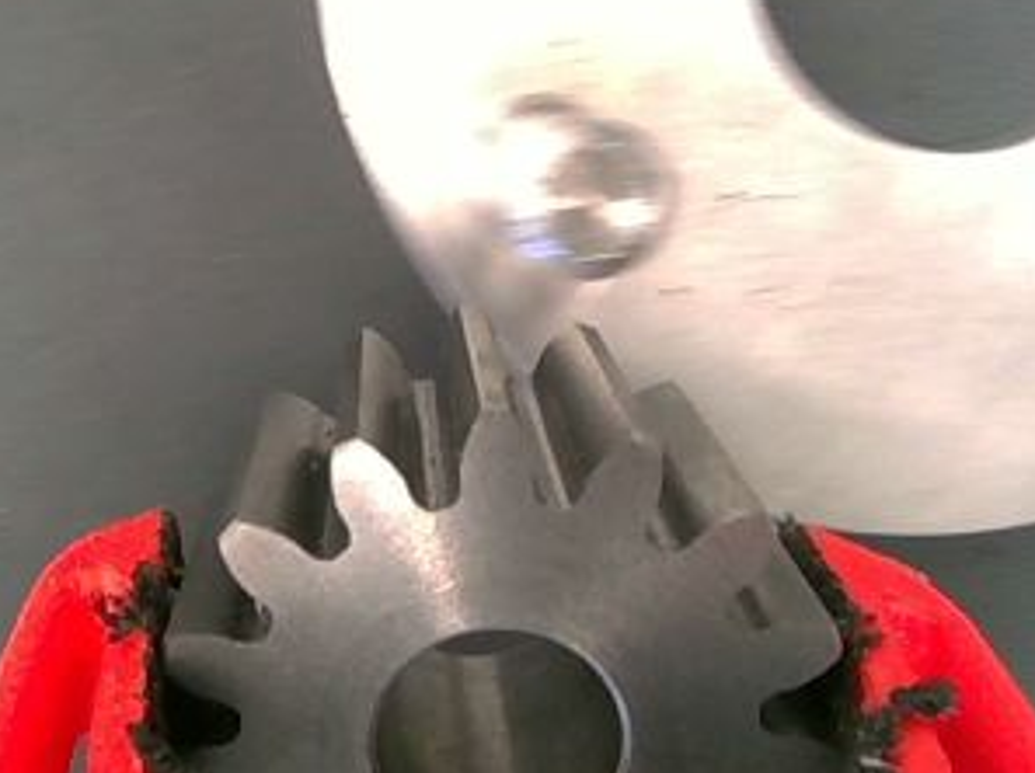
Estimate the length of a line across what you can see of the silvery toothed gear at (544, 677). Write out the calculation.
True size ≈ 3.9 cm
Edges: (175, 677), (817, 677)
Apparent size = 817 − 175 = 642 px
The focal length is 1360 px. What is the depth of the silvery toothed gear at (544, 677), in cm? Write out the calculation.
Distance from the camera = focal length × true size / apparent size = 1360 × 3.9 / 642 = 8.3 cm
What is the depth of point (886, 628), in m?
0.08
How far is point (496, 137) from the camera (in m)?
0.14
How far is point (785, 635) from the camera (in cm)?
8.1
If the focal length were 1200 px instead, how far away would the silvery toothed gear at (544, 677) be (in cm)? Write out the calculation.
Distance from the camera = focal length × true size / apparent size = 1200 × 3.9 / 642 = 7.3 cm
